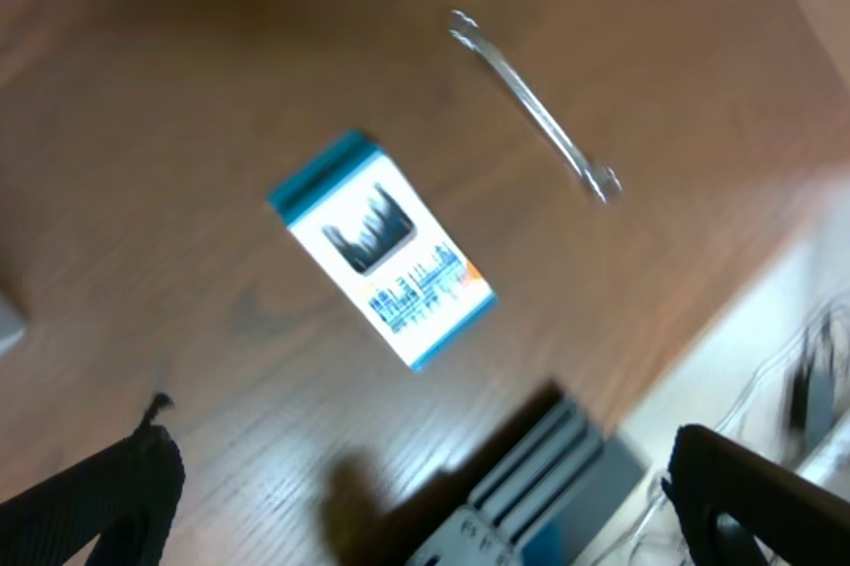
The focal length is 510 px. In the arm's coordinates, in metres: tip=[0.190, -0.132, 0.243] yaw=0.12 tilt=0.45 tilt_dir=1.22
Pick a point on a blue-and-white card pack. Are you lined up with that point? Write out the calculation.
Blue-and-white card pack: at (359, 220)
Where the gripper would land: (341, 320)
Gap right in the image ≈ 0.010 m
Gap up in the image ≈ 0.065 m
Image right, in the arm's axes = (cos(yaw), sin(yaw)) = (cos(0.12), sin(0.12)) = (0.993, 0.120)
Image up, in the arm's axes = (-sin(yaw), cos(yaw)) = (-0.120, 0.993)
Move = gap right × image right + gap up × image up = 0.010 × (0.993, 0.120) + 0.065 × (-0.120, 0.993) = (0.002, 0.066) m
Goal = tip + move = (0.190, -0.132) + (0.002, 0.066) = (0.192, -0.066) m
Length of the move = √(0.002² + 0.066²) = 0.066 m
Lined up (within 0.02 m)? 0.066 ≥ 0.02, so no
